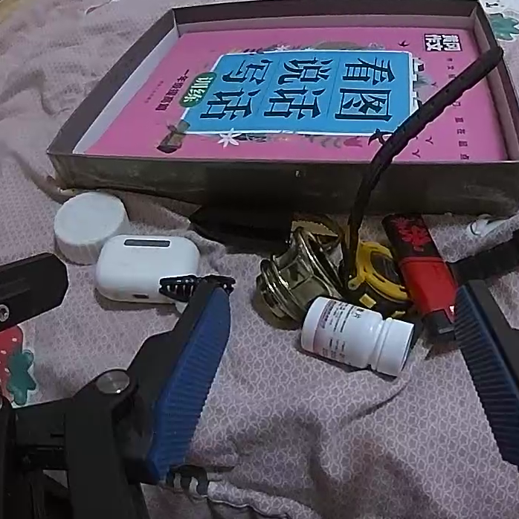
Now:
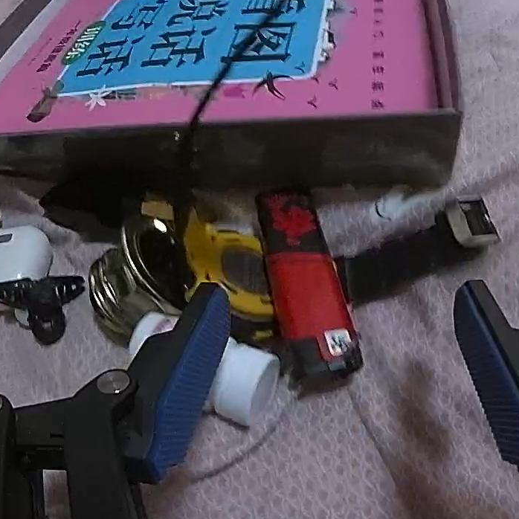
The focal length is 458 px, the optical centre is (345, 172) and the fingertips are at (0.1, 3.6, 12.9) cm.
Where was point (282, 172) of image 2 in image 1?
[398, 202]
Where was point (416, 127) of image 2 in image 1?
[496, 173]
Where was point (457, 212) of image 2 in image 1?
out of view
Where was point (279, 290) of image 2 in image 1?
[412, 282]
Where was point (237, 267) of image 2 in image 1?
[380, 266]
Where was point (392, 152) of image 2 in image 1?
[481, 190]
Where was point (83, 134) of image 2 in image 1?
[222, 165]
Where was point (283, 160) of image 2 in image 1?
[398, 193]
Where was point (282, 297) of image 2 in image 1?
[415, 286]
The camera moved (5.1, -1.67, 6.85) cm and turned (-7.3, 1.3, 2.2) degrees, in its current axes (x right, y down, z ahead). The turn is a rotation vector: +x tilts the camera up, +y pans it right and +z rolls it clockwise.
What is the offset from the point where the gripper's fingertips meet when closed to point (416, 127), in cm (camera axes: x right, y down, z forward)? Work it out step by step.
Same point in image 1: (496, 173)
Lens distortion: too large to triangulate
Estimated depth ≈ 15.8 cm
Right of the camera = (x − centre x) × depth ÷ focal length = (416 − 345) × 15.8 ÷ 458 = 2.4 cm
Down from the camera = (y − centre y) × depth ÷ focal length = (127 − 172) × 15.8 ÷ 458 = -1.6 cm
Offset = (right, down, depth) − fingertips = (2.4, -1.6, 15.8) − (0.1, 3.6, 12.9) = (2.3, -5.2, 2.9) cm
If I closed now, would that point be between the fingertips? no
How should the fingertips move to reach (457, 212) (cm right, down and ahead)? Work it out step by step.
Same point in image 1: out of view, so can't triangulate
Estimated depth ≈ 15.4 cm
Right of the camera = (x − centre x) × depth ÷ focal length = (457 − 345) × 15.4 ÷ 458 = 3.8 cm
Down from the camera = (y − centre y) × depth ÷ focal length = (212 − 172) × 15.4 ÷ 458 = 1.3 cm
Offset = (right, down, depth) − fingertips = (3.8, 1.3, 15.4) − (0.1, 3.6, 12.9) = (3.7, -2.3, 2.5) cm
If I closed now, would that point be between the fingertips? no
